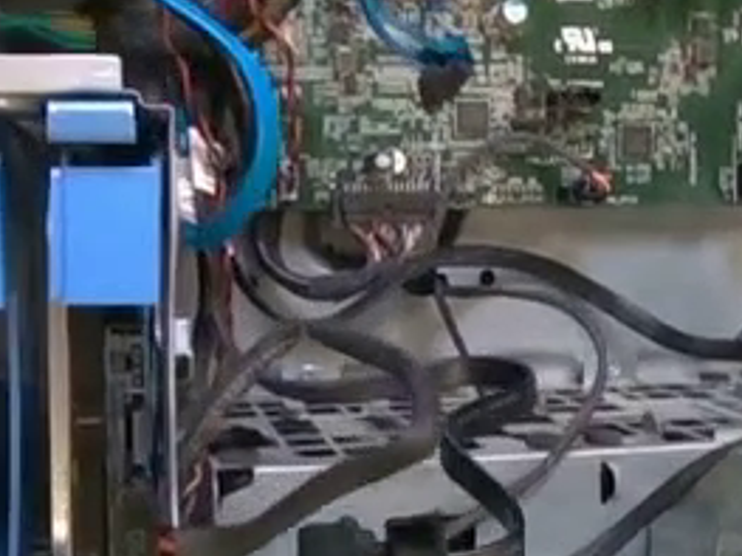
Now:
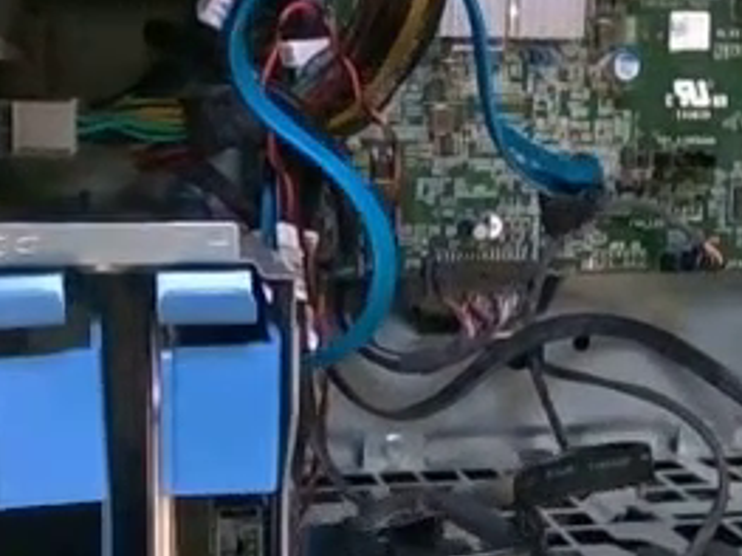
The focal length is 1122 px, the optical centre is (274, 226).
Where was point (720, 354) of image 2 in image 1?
[614, 284]
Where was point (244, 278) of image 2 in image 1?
[126, 105]
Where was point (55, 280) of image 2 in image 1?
out of view
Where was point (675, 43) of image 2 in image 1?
out of view
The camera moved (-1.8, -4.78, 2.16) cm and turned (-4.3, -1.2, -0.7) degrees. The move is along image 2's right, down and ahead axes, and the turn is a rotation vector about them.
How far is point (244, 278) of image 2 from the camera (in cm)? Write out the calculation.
Same point in image 1: (126, 105)
Lens distortion: small
Corrected for the turn = (126, 105) rotated by (4.3, 1.2, 0.7) degrees = (150, 18)
Shift in y = 18 - 278 = -260 px
Pixels from centre = 18 - 226 = -208 px
Depth = (focal length * move down - pixels from centre * move ahead) / shift = (1122 * (-4.78) - (-208) * 2.16) / (-260) = (-5363.16 - (-449.28)) / (-260) = -4913.88 / (-260) = 18.9 cm
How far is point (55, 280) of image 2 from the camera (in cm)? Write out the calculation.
Same point in image 1: out of view, so can't triangulate
Depth by eye: about 18.4 cm
